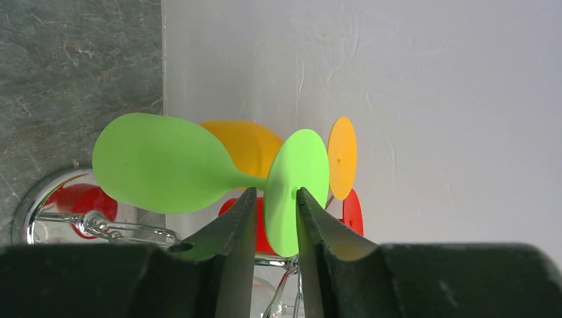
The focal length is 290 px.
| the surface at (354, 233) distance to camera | 0.088 metres |
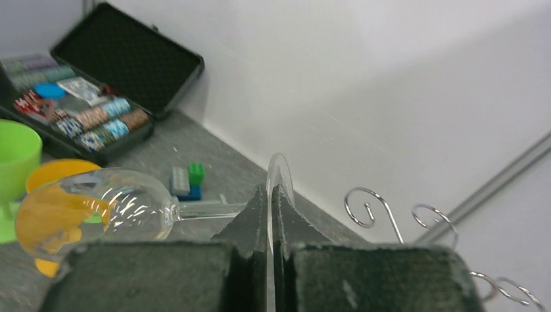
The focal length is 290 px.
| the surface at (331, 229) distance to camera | 0.767 metres |
